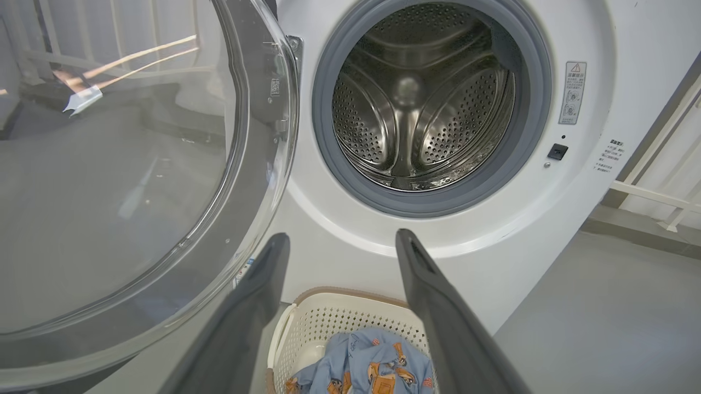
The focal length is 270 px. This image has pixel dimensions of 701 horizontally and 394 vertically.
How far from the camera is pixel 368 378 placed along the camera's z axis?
40.1 cm

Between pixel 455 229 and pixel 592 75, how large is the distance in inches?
10.97

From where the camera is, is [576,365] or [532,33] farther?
[576,365]

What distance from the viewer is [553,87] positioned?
0.339 metres

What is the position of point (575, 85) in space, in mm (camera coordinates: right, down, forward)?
(288, -136, 332)

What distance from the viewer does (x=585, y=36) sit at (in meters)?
0.304

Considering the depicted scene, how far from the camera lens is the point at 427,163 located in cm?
72.3

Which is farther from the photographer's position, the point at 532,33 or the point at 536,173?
the point at 536,173

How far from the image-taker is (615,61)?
301 mm

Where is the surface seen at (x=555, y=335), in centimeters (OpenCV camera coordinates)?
(51.7, 36.2, 65.8)

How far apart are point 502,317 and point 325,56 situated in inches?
22.49

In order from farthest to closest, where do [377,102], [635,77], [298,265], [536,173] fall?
1. [377,102]
2. [298,265]
3. [536,173]
4. [635,77]

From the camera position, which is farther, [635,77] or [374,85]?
[374,85]

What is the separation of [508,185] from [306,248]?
350 mm

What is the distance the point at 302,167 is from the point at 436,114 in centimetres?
39.9

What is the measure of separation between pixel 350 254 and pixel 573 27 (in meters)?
0.443

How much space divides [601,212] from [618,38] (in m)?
1.369

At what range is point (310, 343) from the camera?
511 mm

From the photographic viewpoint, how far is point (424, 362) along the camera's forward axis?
1.534ft

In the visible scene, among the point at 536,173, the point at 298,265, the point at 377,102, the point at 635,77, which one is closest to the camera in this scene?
the point at 635,77

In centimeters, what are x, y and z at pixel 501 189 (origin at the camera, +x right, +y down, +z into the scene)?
(23.7, -0.3, 41.8)

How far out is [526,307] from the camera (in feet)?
2.354

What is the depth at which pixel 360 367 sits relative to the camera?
1.353 ft
